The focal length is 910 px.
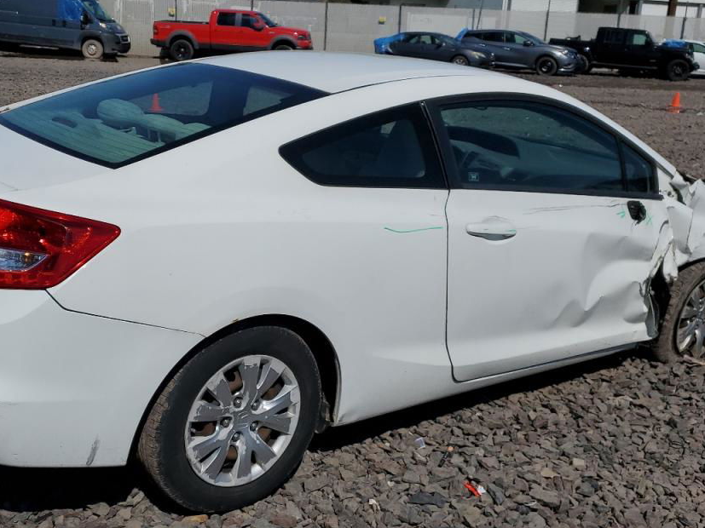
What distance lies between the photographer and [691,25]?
45215mm

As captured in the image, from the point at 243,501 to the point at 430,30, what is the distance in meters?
40.8

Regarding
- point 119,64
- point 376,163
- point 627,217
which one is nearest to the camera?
point 376,163

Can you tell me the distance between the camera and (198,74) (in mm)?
3800

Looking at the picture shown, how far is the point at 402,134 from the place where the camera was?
342 cm

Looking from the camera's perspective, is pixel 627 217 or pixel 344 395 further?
pixel 627 217

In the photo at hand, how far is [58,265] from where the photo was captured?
2.55 m

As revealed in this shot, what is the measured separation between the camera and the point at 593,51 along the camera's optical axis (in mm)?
35994

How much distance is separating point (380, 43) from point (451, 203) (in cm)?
3012

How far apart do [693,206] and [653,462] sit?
5.06ft

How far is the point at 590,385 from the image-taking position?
15.0ft

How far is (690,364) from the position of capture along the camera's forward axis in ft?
16.0

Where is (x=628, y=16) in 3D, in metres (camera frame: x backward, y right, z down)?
(-47.35, 14.02, -12.63)

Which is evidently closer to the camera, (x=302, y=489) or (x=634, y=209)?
(x=302, y=489)

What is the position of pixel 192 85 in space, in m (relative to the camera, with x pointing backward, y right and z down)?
(-3.70, -0.66, -0.74)

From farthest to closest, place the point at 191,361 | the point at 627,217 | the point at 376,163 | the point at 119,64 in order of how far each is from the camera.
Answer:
the point at 119,64
the point at 627,217
the point at 376,163
the point at 191,361

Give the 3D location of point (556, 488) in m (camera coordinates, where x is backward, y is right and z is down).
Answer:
(-3.58, 0.78, 0.87)

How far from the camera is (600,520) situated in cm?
338

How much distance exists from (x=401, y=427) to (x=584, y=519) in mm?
887

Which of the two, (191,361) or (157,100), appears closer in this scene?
(191,361)

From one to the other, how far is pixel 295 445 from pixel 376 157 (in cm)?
108

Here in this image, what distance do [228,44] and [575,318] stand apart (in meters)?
28.1

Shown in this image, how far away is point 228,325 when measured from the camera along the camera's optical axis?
2824 millimetres
